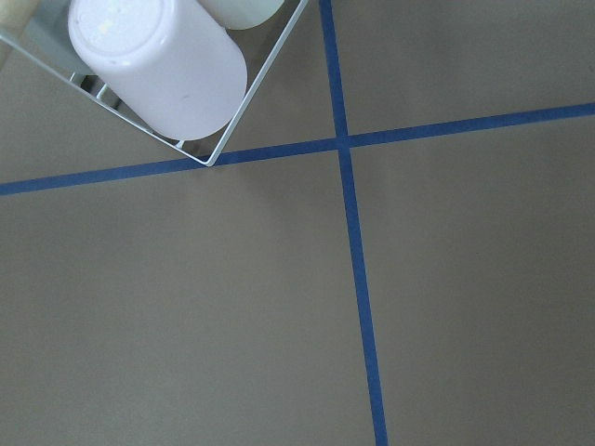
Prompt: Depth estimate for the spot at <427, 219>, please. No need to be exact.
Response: The spot at <427, 219> sits about 352 millimeters away.

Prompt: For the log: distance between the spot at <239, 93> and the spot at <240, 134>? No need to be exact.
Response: 97 millimeters

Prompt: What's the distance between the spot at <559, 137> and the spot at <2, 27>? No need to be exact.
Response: ~377 millimeters

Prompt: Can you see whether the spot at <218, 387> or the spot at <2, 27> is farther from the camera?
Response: My answer is the spot at <218, 387>.

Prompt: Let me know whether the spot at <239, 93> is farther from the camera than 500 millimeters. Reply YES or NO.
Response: NO.

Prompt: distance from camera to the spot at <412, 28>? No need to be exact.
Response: 353 millimeters.

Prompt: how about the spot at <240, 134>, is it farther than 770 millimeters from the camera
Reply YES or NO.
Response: NO.

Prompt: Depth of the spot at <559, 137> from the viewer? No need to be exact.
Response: Around 347 millimeters.

